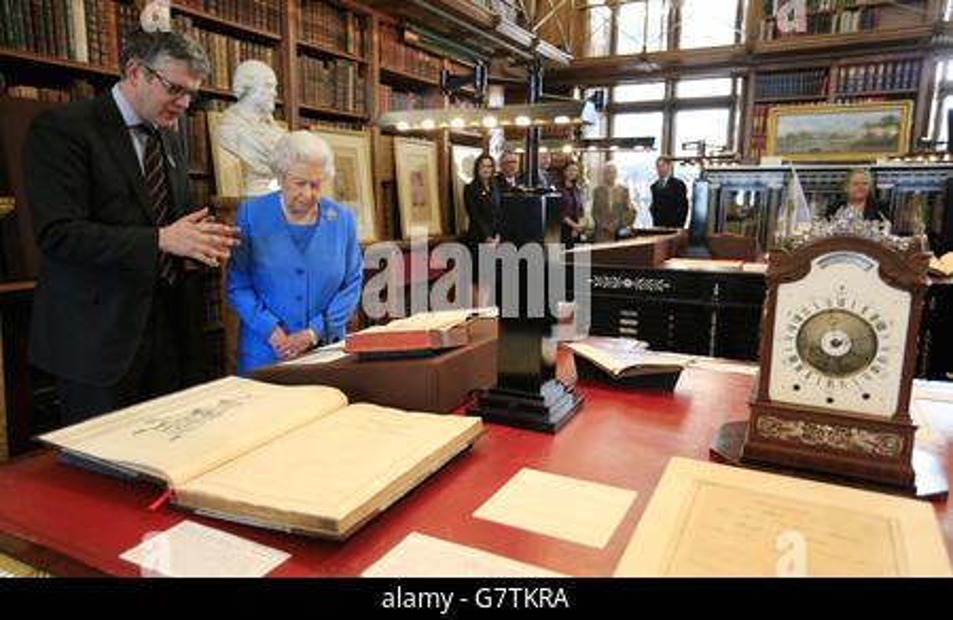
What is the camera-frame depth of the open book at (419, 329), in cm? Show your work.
Opposite edges: (344, 338), (471, 330)
True size across the line of sight ≈ 23.0 cm
Size in the image = √((471 − 344)² + (338 − 330)²) = 127 px
Focal length ≈ 630 px
Depth = focal length × true size / size in the image = 630 × 23.0 / 127 = 114.1 cm
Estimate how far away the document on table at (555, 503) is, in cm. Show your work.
Opposite edges: (473, 514), (636, 493)
True size across the line of sight ≈ 21.3 cm
Size in the image = √((636 − 473)² + (514 − 493)²) = 164 px
Depth = focal length × true size / size in the image = 630 × 21.3 / 164 = 81.8 cm
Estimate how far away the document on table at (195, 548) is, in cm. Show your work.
Opposite edges: (120, 554), (289, 555)
True size across the line of sight ≈ 18.6 cm
Size in the image = √((289 − 120)² + (555 − 554)²) = 169 px
Depth = focal length × true size / size in the image = 630 × 18.6 / 169 = 69.3 cm
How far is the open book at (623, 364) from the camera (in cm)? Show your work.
Opposite edges: (569, 345), (687, 365)
True size across the line of sight ≈ 26.1 cm
Size in the image = √((687 − 569)² + (365 − 345)²) = 120 px
Depth = focal length × true size / size in the image = 630 × 26.1 / 120 = 137.0 cm
